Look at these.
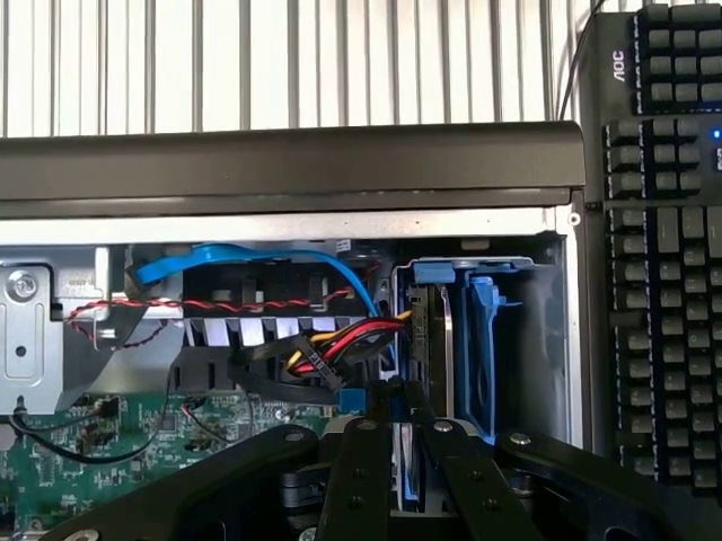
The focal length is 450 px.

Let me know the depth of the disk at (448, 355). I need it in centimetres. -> The depth is 19.6 centimetres.
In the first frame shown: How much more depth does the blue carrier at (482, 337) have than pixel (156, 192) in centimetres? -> 3.7 centimetres, approximately.
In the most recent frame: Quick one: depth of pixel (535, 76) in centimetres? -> The camera is 36.0 centimetres from pixel (535, 76).
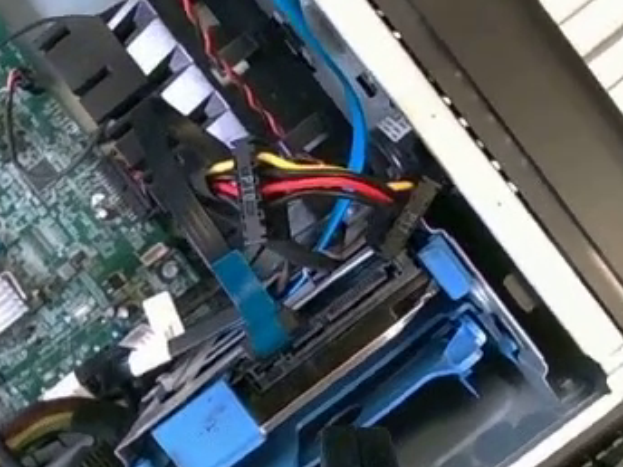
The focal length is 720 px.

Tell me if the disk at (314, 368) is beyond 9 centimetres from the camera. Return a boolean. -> True
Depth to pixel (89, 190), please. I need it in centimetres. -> Looks like 34.0 centimetres.
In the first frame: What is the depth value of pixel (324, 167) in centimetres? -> Its depth is about 17.9 centimetres.
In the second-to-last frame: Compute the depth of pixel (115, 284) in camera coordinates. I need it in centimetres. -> That's 19.9 centimetres.
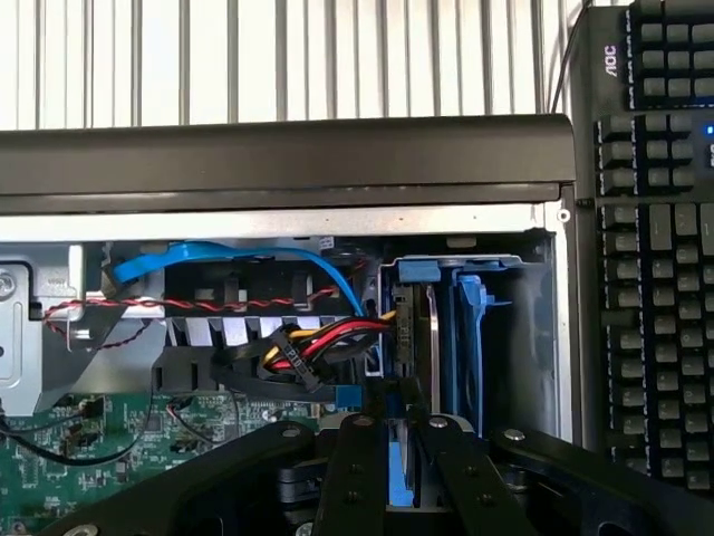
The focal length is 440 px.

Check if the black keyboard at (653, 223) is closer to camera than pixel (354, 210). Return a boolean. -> False
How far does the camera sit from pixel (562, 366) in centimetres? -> Somewhere near 16.8 centimetres.
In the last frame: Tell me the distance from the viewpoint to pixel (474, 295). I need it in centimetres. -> 20.0 centimetres.
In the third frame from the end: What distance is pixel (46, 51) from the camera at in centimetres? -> The camera is 37.2 centimetres from pixel (46, 51).
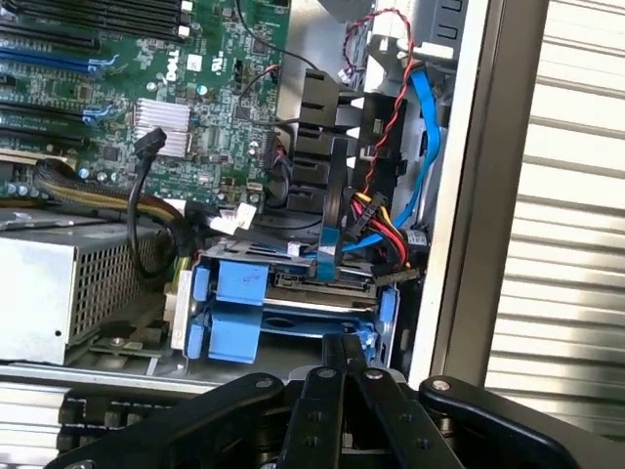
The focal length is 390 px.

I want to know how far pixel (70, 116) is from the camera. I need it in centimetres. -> Around 32.0 centimetres.
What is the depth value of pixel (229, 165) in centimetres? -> Roughly 34.4 centimetres.
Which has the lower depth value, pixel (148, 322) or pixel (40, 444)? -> Pretty sure it's pixel (148, 322).
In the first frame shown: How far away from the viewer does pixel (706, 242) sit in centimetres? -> It's 31.3 centimetres away.
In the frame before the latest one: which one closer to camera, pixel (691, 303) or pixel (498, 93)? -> I'd say pixel (691, 303).
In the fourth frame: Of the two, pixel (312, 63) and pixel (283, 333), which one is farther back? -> Pixel (312, 63) sits farther back.
